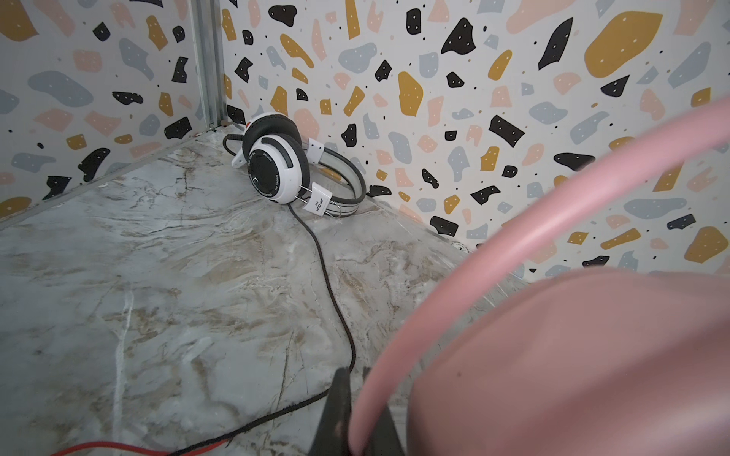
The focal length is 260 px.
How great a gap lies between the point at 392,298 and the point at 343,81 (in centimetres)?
35.0

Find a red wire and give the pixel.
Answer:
(107, 444)

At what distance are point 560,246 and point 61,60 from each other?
2.578ft

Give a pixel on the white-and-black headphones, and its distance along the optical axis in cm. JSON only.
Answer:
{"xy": [276, 165], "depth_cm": 36.2}

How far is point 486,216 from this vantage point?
0.486m

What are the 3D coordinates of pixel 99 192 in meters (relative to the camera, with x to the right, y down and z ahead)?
(-0.350, -0.060, 0.343)

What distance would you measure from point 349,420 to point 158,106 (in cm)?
58.2

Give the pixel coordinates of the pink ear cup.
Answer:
(592, 355)

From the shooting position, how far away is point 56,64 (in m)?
0.317

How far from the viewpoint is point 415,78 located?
0.399 metres

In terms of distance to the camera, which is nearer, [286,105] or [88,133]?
[88,133]

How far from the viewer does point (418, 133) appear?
1.459ft

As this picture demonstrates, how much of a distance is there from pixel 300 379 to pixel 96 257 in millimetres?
267

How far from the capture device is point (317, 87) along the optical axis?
45.9cm

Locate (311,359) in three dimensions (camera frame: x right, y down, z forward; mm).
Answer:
(-55, 128, 292)

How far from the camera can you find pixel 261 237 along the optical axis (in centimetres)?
37.6

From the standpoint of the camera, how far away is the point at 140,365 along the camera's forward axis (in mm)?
243

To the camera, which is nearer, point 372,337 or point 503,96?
point 372,337

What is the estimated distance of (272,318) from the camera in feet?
1.008

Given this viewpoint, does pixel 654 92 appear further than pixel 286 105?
No
